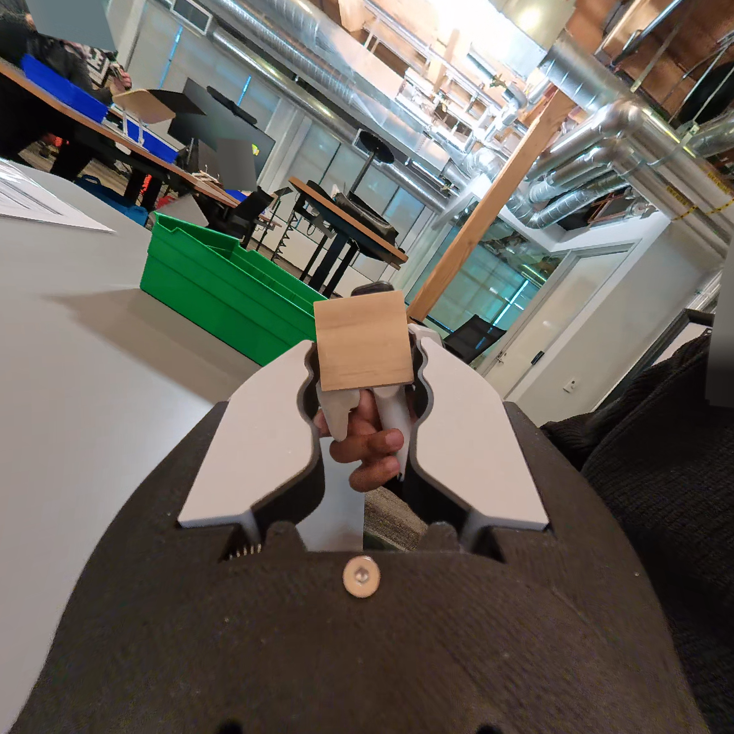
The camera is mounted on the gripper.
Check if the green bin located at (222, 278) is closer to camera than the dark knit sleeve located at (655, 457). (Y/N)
N
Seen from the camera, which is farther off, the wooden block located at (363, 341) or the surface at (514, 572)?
the wooden block located at (363, 341)
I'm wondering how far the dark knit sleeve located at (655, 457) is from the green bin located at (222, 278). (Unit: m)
around 0.480 meters
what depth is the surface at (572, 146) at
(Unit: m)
around 2.297 meters
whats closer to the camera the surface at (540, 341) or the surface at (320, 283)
the surface at (320, 283)
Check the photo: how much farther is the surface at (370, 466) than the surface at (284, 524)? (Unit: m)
around 0.170 meters
